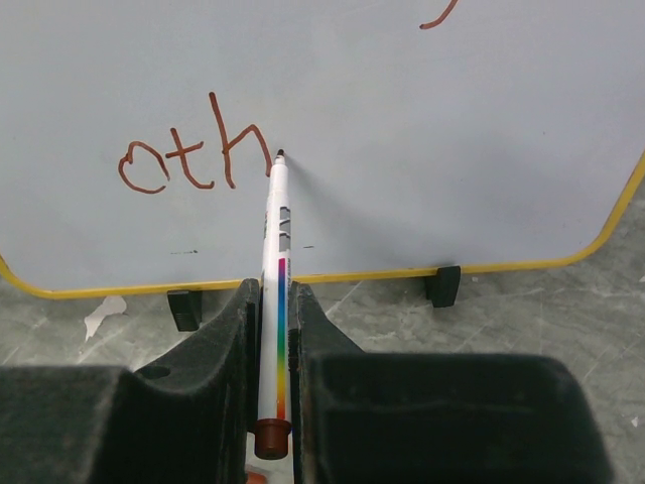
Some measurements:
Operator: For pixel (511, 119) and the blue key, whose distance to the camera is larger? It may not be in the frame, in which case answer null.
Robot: null
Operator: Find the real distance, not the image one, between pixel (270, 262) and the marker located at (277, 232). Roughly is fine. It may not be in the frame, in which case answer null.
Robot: 15 mm.
